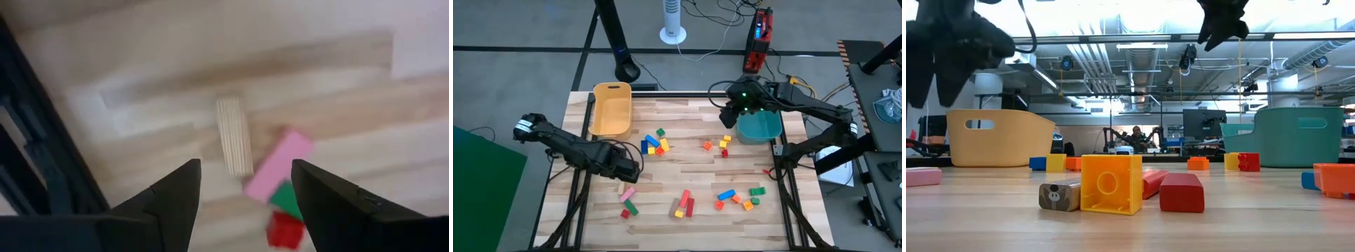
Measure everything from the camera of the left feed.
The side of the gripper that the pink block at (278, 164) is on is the right.
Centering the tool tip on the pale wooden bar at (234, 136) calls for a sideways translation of 0.4 centimetres to the left.
